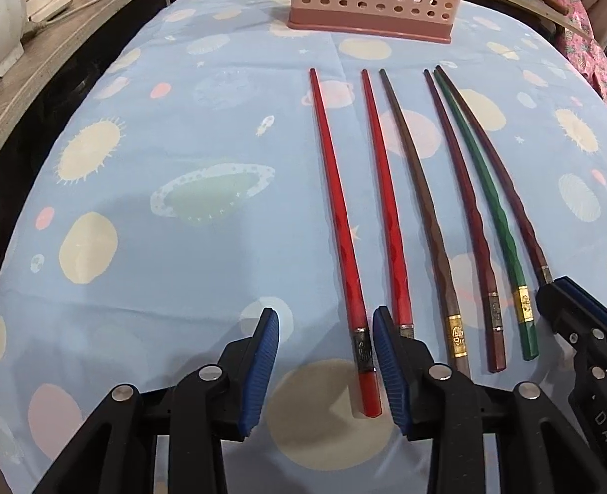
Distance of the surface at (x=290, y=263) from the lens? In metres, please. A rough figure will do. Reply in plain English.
It's roughly 0.15 m from the lens.
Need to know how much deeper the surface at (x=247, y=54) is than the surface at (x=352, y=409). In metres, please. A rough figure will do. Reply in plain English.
Close to 0.12 m.
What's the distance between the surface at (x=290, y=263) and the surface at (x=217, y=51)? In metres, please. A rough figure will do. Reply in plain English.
The distance is about 0.23 m.
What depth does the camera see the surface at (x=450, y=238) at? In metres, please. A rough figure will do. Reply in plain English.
About 0.15 m.
